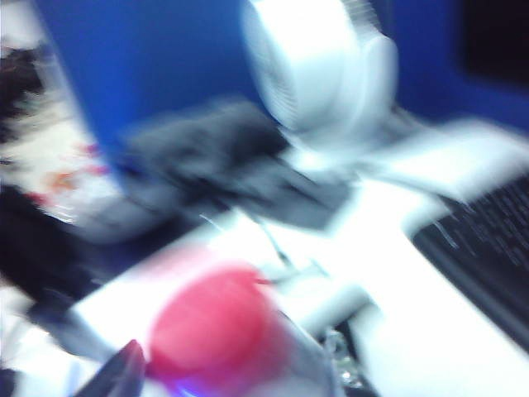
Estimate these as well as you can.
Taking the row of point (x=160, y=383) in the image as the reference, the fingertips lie above it.
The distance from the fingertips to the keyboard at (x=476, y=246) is 0.311 m.
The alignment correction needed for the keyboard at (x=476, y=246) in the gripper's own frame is 0.190 m to the right and 0.132 m down.
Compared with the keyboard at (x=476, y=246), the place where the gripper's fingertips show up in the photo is lower.
